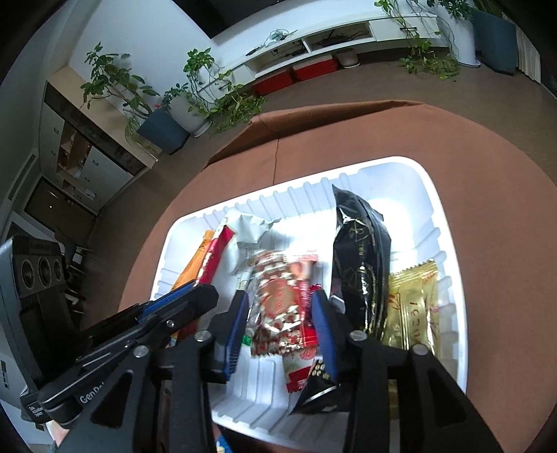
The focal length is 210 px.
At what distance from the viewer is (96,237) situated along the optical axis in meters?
2.922

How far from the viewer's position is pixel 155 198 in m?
1.744

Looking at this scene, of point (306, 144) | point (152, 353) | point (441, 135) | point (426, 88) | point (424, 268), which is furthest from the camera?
point (426, 88)

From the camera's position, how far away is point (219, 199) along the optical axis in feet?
0.863

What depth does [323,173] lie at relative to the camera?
15.6 centimetres

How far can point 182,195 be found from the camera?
329mm

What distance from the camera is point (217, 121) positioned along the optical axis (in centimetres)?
169.3

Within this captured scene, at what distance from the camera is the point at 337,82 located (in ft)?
3.705

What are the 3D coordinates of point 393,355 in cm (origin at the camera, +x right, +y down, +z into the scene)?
(4.3, 4.3, 6.4)

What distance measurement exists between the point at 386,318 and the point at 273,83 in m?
1.878

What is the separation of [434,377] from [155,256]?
35.0 centimetres

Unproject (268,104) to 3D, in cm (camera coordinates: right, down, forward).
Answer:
(-8.5, -105.8, 140.6)

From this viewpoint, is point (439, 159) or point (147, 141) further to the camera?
point (147, 141)

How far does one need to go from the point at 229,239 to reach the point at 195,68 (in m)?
1.893

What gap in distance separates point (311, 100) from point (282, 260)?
1.401m

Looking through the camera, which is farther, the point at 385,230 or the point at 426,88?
the point at 426,88

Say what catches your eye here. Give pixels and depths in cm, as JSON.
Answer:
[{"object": "gold packet", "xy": [413, 307], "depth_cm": 9.6}, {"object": "red-and-gold patterned wrapper", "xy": [279, 303], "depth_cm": 11.8}, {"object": "black foil bag", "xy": [359, 265], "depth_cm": 10.0}]

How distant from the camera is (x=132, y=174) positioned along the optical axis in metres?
2.536
